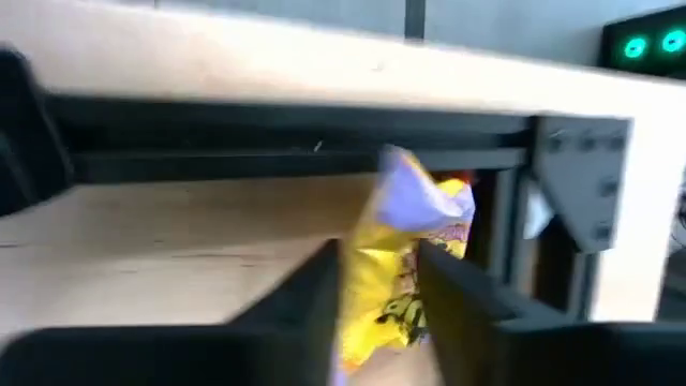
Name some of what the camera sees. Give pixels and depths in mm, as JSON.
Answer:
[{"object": "stray yellow candy", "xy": [413, 257], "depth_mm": 102}]

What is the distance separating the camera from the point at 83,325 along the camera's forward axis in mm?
95

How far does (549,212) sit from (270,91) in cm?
12.1

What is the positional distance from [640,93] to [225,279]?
0.721 feet

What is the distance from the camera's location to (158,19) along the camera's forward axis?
8.8cm

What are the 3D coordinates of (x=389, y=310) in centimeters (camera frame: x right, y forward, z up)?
(1.2, 10.6, -3.6)

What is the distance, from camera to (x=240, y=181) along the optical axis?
10.6 centimetres

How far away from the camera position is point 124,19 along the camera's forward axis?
0.278 ft

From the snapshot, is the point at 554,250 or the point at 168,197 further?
the point at 554,250

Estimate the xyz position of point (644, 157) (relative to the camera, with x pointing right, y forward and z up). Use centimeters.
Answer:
(16.2, 18.9, 2.0)

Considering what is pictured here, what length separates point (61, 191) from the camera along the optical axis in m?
0.072

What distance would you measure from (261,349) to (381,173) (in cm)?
7.2

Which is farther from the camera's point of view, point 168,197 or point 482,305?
point 168,197

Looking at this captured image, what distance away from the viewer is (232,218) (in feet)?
0.353

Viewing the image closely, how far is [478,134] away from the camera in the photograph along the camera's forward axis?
0.394ft

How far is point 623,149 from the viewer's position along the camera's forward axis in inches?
6.03

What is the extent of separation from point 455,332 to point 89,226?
96 mm

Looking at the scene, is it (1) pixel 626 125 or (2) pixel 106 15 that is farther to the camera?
(1) pixel 626 125
